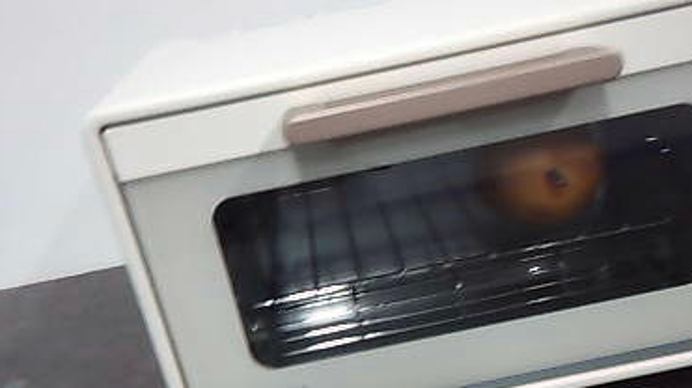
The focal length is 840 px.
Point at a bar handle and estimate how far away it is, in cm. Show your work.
Pixel: (556, 73)
Edge pixels: (283, 130), (622, 58)
Size in pixels = √((622 - 283)² + (130 - 58)²) = 347 px
Physical size ≈ 13.6 cm
Depth = focal length · physical size / size in pixels = 840 · 13.6 / 347 = 32.9 cm
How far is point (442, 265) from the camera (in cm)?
39.4
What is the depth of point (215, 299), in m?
0.387
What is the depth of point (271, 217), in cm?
37.4
